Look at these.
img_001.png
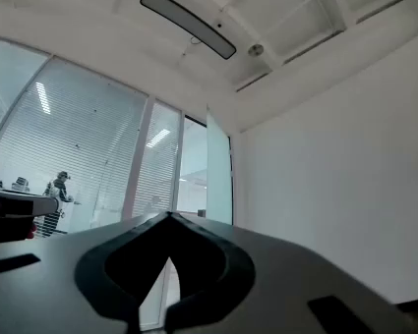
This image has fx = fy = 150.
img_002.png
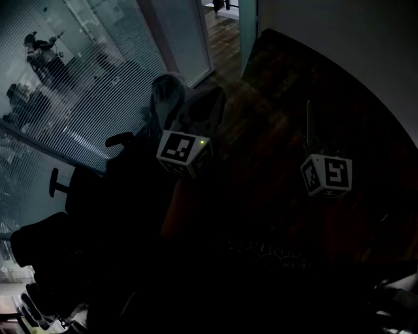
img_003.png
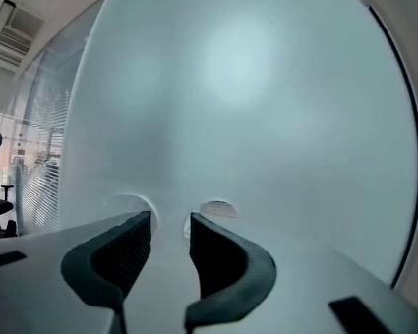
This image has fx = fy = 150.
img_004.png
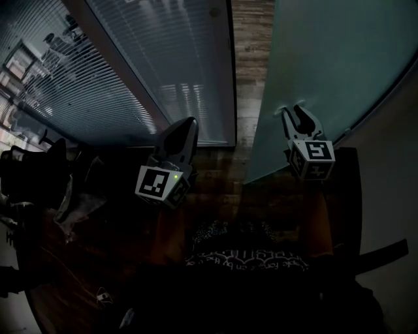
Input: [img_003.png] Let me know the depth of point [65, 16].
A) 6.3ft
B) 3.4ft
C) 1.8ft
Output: C
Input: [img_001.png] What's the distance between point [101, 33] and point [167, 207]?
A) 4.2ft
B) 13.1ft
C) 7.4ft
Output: C
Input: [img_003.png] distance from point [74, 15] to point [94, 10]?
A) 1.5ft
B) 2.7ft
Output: A
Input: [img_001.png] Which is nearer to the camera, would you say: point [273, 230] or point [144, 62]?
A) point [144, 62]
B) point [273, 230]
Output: A
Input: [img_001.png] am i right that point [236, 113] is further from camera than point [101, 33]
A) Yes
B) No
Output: A
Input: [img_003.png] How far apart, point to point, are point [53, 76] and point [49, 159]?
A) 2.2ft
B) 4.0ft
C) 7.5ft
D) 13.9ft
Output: A
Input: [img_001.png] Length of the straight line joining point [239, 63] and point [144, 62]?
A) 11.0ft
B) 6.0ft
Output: B
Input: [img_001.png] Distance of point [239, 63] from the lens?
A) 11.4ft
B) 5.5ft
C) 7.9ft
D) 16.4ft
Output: C
